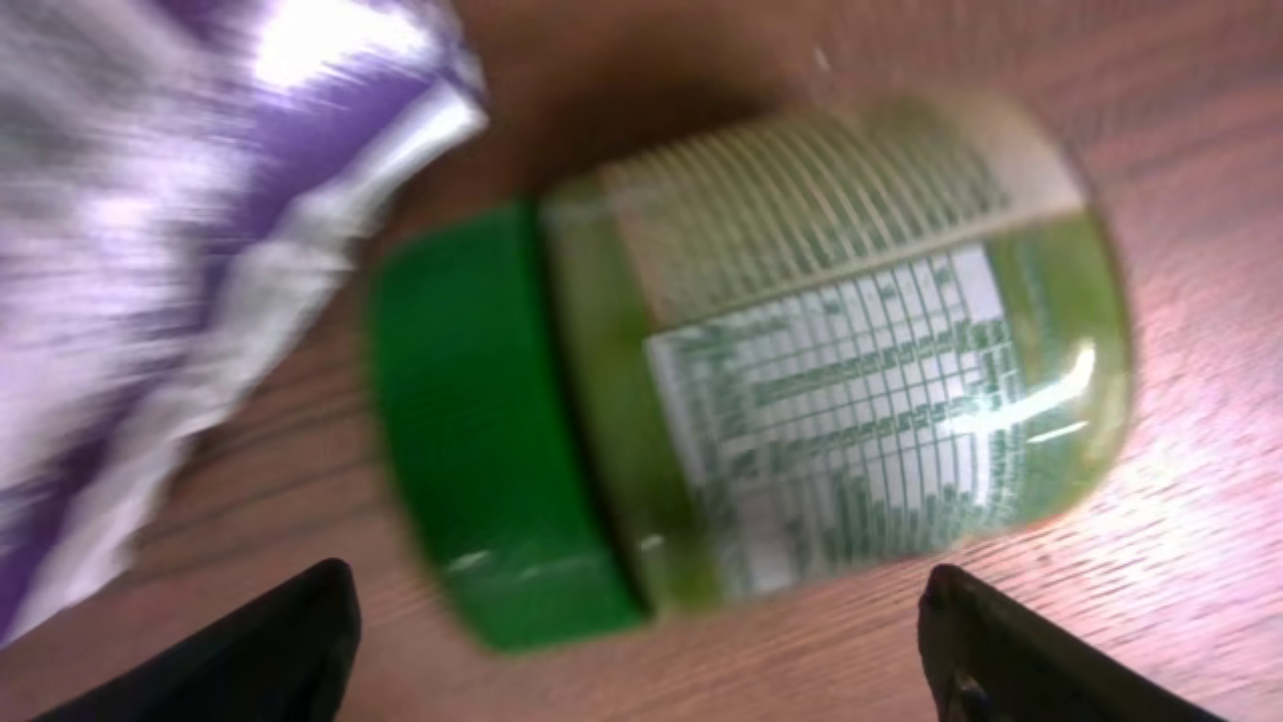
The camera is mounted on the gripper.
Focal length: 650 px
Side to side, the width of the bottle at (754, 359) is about 57 mm.
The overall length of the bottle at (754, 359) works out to 83 mm.
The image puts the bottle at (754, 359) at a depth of 69 mm.
